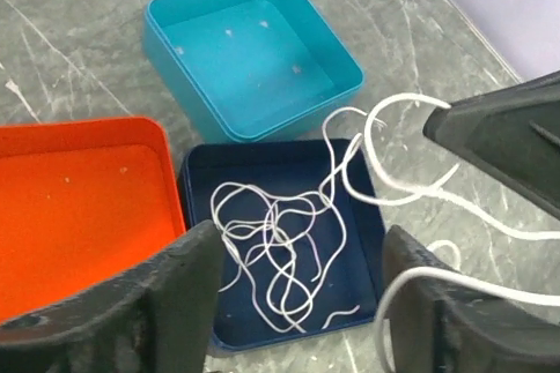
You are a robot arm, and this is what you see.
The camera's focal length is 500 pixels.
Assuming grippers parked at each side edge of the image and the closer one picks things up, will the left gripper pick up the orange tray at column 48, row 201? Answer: Yes
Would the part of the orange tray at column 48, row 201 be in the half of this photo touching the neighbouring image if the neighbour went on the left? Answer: Yes
